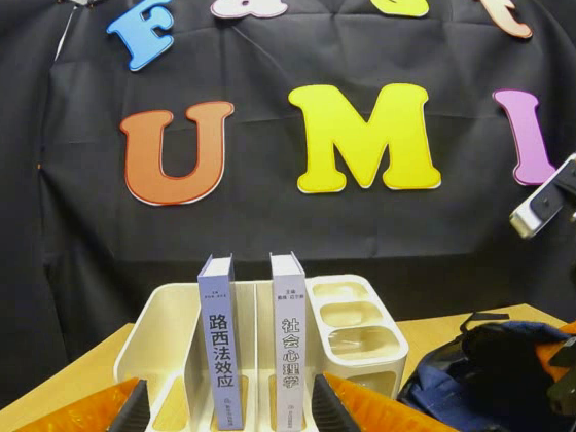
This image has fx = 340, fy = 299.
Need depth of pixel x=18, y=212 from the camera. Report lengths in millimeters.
638 millimeters.

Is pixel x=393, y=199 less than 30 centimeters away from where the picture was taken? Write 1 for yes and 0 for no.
0

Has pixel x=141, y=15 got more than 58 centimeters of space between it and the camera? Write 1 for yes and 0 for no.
1

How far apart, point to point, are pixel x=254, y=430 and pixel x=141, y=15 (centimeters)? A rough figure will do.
122 centimeters.

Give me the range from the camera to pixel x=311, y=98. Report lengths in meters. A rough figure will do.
0.73 meters.

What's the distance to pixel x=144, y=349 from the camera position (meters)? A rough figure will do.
0.38 meters.

